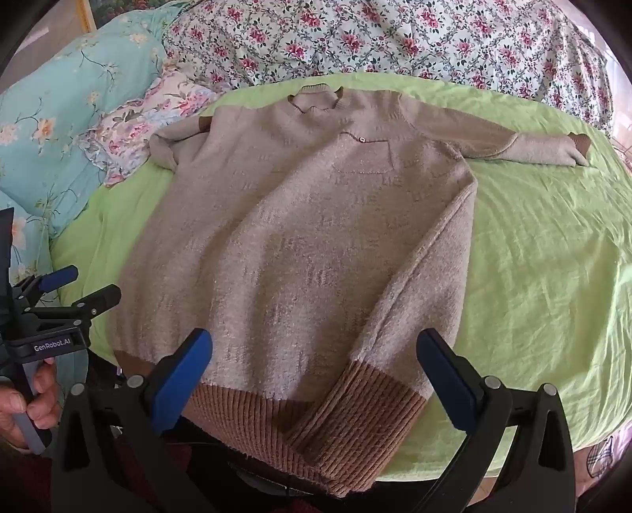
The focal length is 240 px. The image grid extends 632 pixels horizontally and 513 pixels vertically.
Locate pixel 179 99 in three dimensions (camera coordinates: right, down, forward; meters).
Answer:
(-0.381, -0.459, 0.501)

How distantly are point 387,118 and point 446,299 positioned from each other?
0.34 m

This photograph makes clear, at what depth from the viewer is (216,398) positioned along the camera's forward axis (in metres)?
0.16

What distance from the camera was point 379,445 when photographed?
0.12 meters

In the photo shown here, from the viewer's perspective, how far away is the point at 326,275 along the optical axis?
7.89 inches

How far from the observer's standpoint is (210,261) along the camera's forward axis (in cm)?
23.1

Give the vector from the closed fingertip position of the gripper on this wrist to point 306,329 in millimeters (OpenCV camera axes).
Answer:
(-6, 16, 51)

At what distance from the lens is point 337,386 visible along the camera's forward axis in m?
0.15

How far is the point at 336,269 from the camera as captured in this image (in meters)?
0.20

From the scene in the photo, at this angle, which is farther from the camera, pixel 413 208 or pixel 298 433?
pixel 413 208

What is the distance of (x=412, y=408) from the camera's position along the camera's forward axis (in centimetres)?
12.6

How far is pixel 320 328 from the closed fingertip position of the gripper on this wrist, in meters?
0.05

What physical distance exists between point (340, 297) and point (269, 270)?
70 mm

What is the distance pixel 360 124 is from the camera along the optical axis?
342 millimetres

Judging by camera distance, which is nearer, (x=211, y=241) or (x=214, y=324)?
(x=214, y=324)

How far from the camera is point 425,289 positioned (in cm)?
15.9

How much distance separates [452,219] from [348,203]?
0.11m

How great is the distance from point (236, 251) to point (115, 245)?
27.9cm

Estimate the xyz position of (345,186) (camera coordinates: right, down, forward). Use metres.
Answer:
(0.038, -0.088, 0.276)

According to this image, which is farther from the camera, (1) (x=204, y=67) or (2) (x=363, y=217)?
(1) (x=204, y=67)

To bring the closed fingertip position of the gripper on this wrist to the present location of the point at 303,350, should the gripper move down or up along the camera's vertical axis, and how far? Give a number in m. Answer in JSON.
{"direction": "down", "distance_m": 0.031}

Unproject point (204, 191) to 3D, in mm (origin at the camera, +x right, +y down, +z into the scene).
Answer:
(-163, -104, 328)

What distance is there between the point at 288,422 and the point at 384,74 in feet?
2.22

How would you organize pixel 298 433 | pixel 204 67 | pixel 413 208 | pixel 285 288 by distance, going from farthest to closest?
pixel 204 67 > pixel 413 208 > pixel 285 288 > pixel 298 433

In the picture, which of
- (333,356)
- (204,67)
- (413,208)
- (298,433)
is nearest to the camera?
(298,433)

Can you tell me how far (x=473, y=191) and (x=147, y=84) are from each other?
88.4 centimetres

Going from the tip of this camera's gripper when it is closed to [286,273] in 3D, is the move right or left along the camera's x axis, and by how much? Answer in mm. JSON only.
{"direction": "left", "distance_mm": 24}
